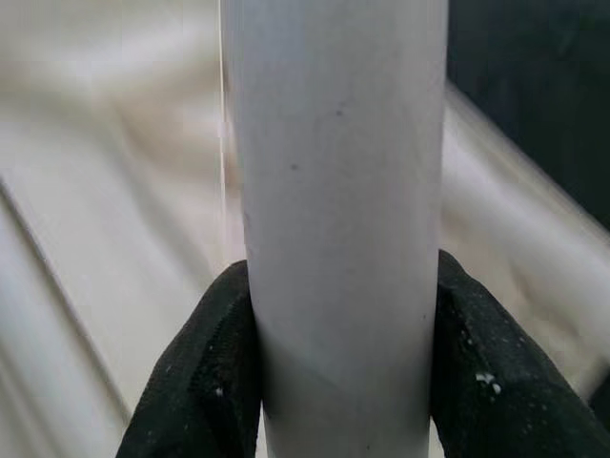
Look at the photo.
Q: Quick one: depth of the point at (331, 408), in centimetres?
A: approx. 6.8 centimetres
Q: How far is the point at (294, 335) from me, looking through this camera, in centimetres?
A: approx. 6.6 centimetres
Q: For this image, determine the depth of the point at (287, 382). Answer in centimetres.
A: approx. 7.1 centimetres
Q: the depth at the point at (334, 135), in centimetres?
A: approx. 5.7 centimetres
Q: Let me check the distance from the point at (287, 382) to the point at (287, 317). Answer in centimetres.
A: approx. 1.4 centimetres
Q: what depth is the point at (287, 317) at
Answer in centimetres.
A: approx. 6.6 centimetres
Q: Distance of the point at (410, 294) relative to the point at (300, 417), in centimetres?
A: approx. 3.1 centimetres
